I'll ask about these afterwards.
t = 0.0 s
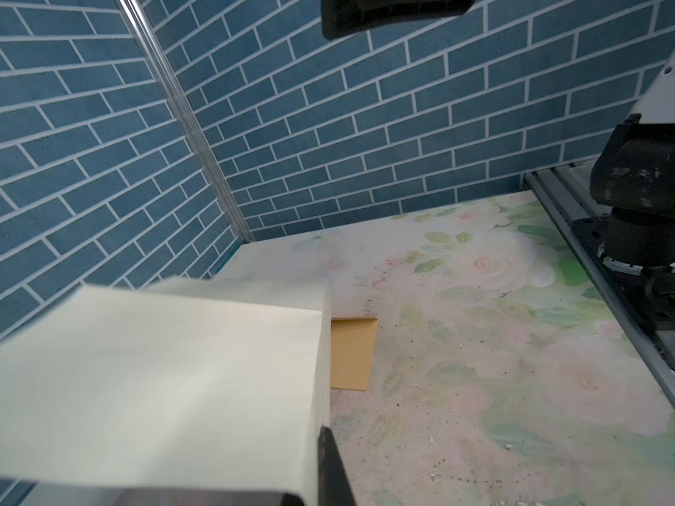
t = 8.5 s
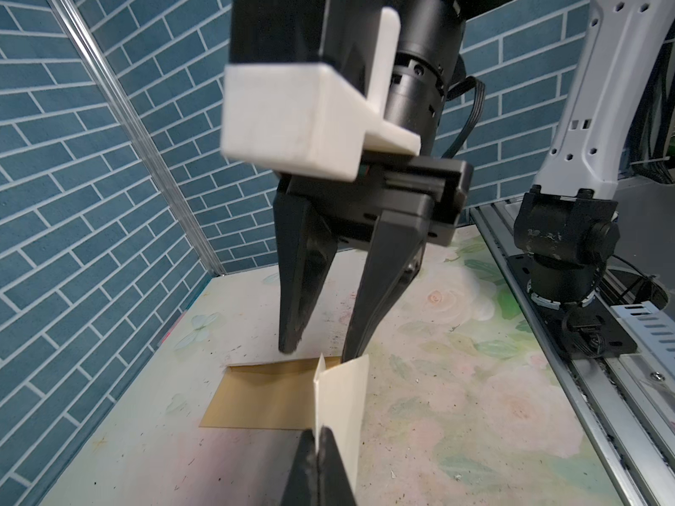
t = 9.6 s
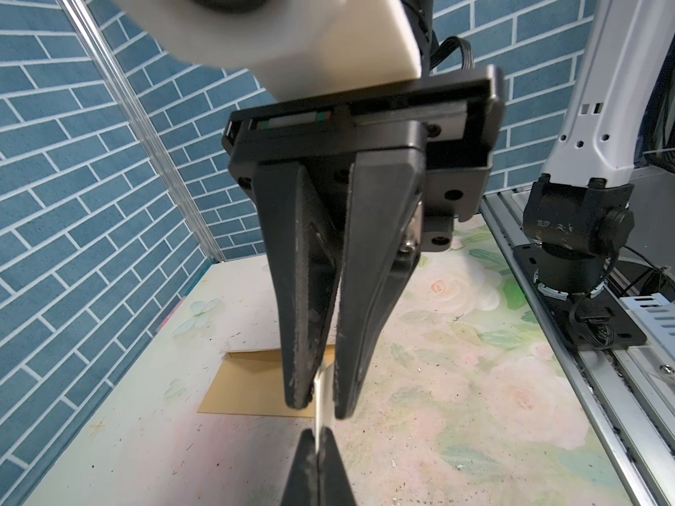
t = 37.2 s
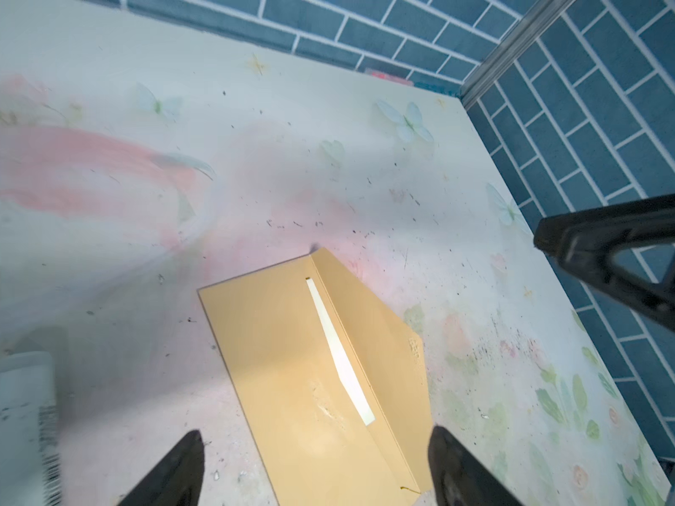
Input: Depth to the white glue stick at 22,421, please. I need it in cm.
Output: 12.4 centimetres.
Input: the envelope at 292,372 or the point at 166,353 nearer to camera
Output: The point at 166,353.
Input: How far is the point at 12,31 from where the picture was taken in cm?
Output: 23.3 centimetres.
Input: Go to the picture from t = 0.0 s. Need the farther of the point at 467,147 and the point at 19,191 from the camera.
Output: The point at 467,147.
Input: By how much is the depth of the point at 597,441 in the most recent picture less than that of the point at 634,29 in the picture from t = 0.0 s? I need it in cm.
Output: 11.3 centimetres.
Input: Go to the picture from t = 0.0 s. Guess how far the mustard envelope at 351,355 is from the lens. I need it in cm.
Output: 38.0 centimetres.
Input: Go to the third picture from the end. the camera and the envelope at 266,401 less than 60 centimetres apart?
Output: Yes.
